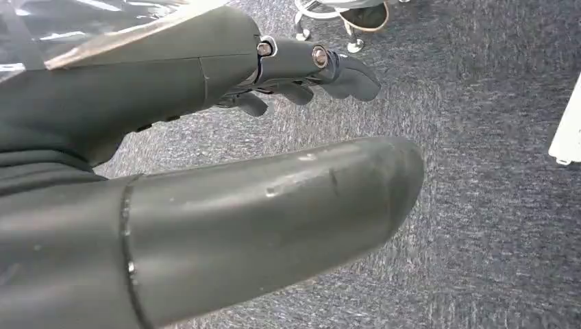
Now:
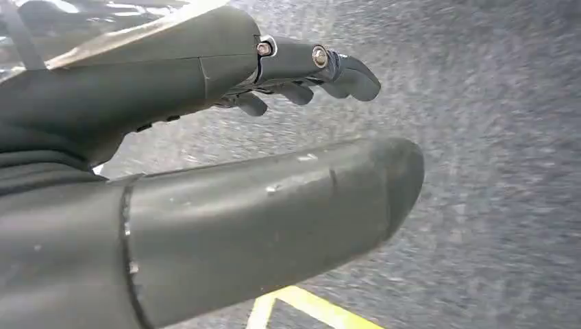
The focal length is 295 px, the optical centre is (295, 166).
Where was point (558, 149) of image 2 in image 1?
[481, 179]
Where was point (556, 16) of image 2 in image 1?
[464, 70]
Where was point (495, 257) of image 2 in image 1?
[445, 281]
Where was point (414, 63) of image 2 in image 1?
[356, 109]
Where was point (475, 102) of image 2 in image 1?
[412, 142]
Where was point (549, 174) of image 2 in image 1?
[478, 202]
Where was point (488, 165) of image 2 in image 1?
[429, 197]
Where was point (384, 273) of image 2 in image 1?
[349, 309]
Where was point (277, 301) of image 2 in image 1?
out of view
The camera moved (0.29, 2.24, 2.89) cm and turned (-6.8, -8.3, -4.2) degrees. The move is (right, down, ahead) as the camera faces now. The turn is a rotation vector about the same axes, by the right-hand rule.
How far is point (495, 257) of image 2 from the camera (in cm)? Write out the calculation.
Match in image 1: (445, 281)
Lens distortion: small
Without the rotation = (445, 281) rotated by (6.8, 8.3, 4.2) degrees = (487, 263)
Disparity in x = 487 - 495 = -8 px, too small to triangulate
Depth by eye ≈ 53.1 cm
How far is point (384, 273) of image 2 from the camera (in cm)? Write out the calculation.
Match in image 1: (349, 309)
Lens distortion: small
Without the rotation = (349, 309) rotated by (6.8, 8.3, 4.2) degrees = (381, 277)
Disparity in y = 277 - 273 = 4 px, too small to triangulate
Depth by eye ≈ 62.8 cm
